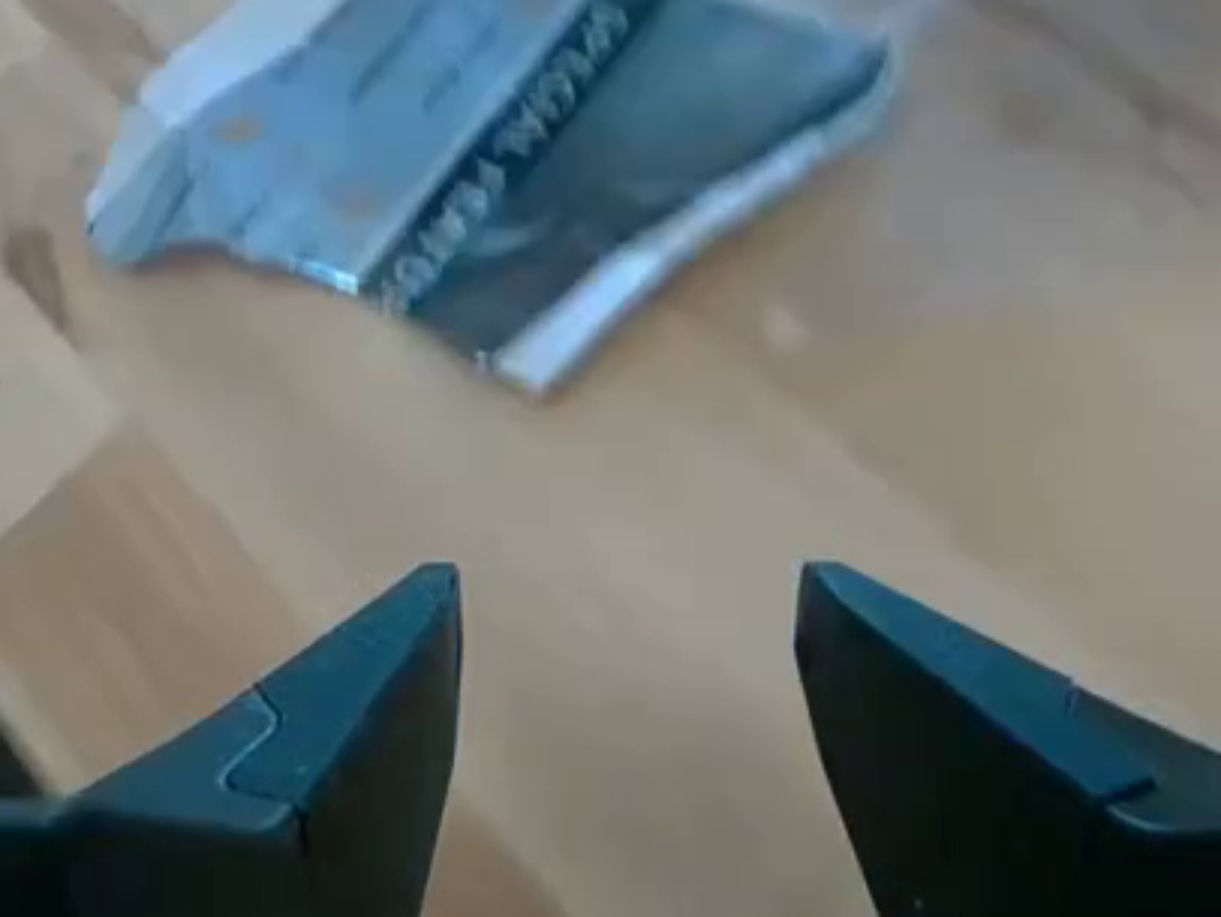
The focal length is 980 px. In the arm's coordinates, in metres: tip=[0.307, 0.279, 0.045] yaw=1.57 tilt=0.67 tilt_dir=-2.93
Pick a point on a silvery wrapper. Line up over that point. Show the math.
Silvery wrapper: pixel (473, 121)
Going straight down, the gripper lands at: (668, 650)
Offset right in the image ~ -0.037 m
Offset up in the image ~ 0.107 m
Image right, in the arm's axes = (cos(yaw), sin(yaw)) = (cos(1.57), sin(1.57)) = (0.001, 1.000)
Image up, in the arm's axes = (-sin(yaw), cos(yaw)) = (-1.000, 0.001)
Move = offset right * image right + offset up * image up = -0.037 * (0.001, 1.000) + 0.107 * (-1.000, 0.001) = (-0.107, -0.037) m
New position = tip + move = (0.307, 0.279) + (-0.107, -0.037) = (0.200, 0.242) m
Distance to move = sqrt((-0.107)**2 + (-0.037)**2) = 0.113 m
Lined up already (within 0.02 m)? 0.113 >= 0.02, so no
